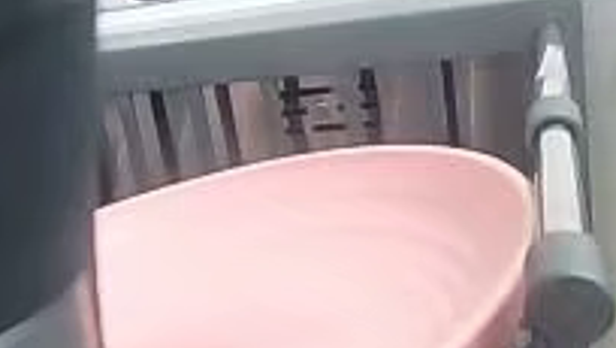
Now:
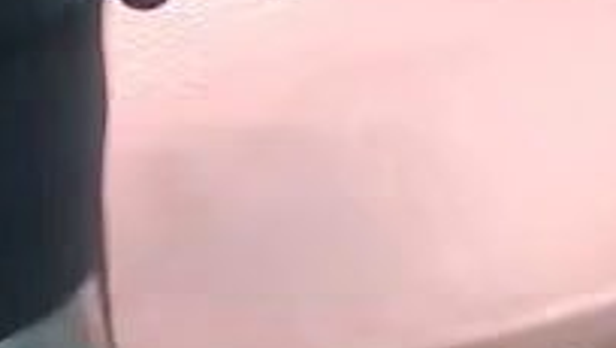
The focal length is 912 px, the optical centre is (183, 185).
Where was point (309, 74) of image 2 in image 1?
out of view
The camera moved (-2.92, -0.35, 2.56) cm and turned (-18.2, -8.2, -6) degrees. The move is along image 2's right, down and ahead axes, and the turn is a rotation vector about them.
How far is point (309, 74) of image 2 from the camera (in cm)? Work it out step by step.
Match in image 1: out of view, so can't triangulate
Estimated depth ≈ 23.7 cm
